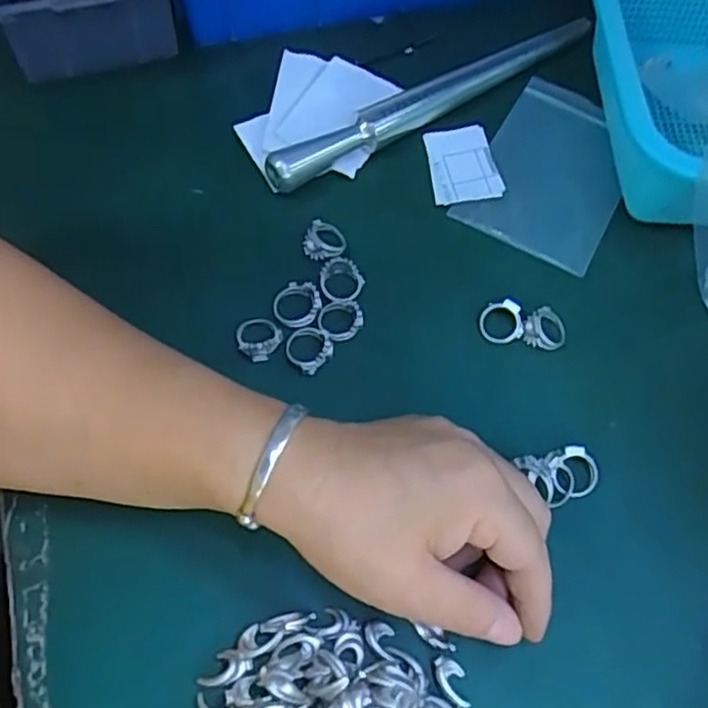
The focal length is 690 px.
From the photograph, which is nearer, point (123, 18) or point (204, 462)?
point (204, 462)

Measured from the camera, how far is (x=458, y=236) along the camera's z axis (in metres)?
0.372

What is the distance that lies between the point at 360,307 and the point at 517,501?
0.435 feet

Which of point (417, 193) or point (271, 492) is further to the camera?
point (417, 193)

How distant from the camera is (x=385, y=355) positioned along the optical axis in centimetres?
34.0

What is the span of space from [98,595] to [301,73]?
0.983ft

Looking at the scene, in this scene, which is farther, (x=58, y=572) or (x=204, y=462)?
(x=58, y=572)

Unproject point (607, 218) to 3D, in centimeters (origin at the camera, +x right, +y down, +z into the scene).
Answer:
(13.9, -7.5, 37.7)

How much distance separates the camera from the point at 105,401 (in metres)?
0.255

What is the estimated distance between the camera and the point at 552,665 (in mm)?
280

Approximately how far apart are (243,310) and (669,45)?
0.297 m

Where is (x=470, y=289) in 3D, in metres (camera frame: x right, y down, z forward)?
(0.060, -0.033, 0.353)

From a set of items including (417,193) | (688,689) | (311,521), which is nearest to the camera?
(311,521)

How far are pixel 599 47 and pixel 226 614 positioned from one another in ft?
1.217

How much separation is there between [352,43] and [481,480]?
31.3cm

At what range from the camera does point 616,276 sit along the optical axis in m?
0.361

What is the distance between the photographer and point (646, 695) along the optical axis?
27.7 centimetres

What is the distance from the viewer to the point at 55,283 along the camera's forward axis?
293 mm

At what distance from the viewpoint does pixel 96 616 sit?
0.277m

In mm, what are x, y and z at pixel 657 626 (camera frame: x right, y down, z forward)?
(128, 115, 290)

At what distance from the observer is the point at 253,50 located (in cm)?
41.7

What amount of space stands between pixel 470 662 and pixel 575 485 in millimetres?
89

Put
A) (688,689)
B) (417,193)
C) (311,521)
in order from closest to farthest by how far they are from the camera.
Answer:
(311,521)
(688,689)
(417,193)
